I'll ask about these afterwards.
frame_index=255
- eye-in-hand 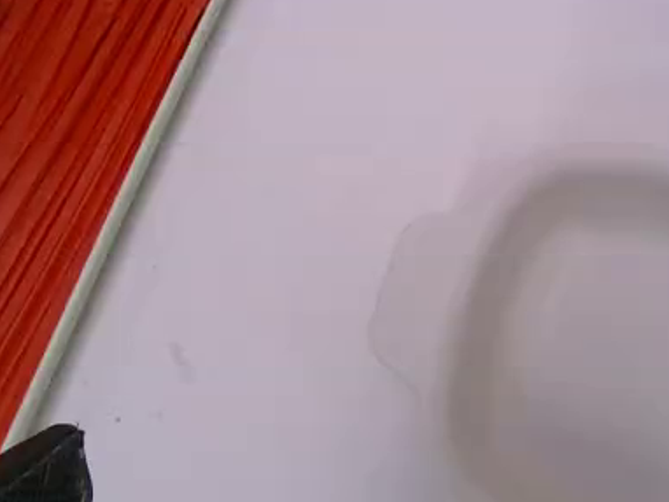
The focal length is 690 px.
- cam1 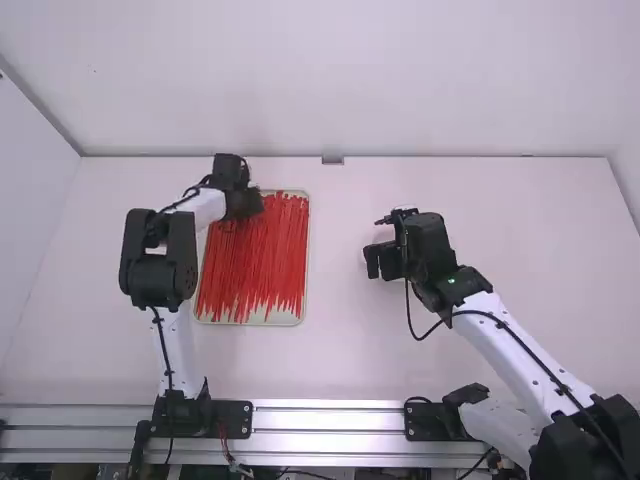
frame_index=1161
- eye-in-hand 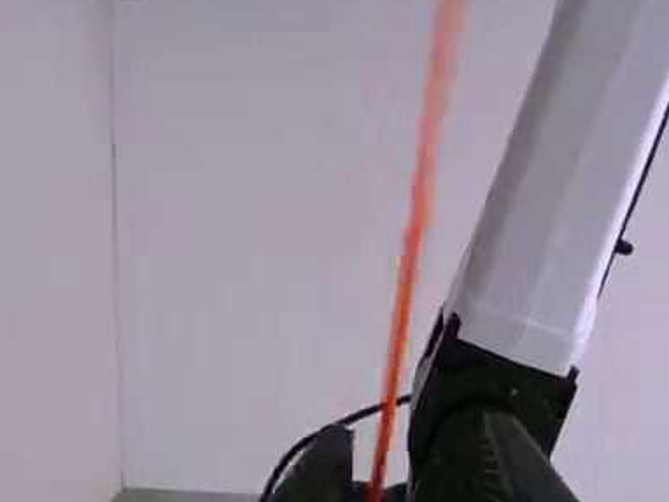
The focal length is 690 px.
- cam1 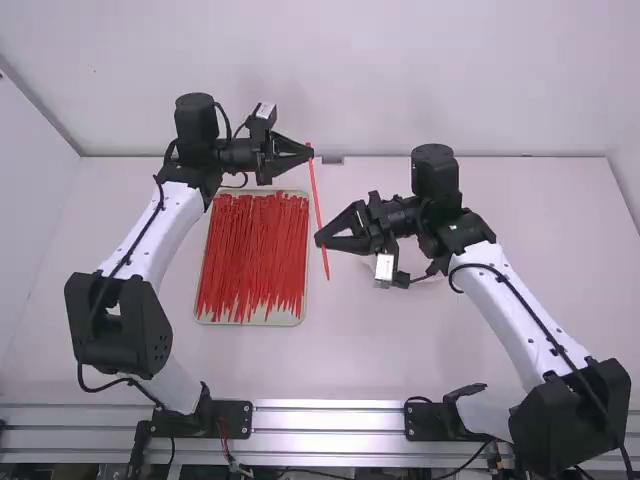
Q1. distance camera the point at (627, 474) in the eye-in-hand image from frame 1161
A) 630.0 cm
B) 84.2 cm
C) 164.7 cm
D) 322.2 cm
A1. B

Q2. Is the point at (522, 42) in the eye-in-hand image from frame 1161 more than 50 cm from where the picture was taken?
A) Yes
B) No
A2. A

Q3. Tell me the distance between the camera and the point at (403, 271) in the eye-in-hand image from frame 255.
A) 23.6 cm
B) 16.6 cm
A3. A

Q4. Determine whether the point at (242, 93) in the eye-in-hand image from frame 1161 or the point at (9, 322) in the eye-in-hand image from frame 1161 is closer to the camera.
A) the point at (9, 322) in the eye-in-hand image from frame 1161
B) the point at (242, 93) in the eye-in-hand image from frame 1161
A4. A

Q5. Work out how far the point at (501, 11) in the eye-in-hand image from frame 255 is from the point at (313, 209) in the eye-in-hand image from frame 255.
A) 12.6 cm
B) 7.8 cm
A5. A

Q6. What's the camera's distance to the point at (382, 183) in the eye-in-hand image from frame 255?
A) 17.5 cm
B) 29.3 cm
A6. B

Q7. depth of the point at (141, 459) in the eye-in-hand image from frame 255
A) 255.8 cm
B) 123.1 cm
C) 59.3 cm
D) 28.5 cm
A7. D

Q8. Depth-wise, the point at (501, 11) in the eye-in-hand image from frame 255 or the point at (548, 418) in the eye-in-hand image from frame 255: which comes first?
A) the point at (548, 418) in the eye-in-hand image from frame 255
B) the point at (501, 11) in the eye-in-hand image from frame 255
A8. A

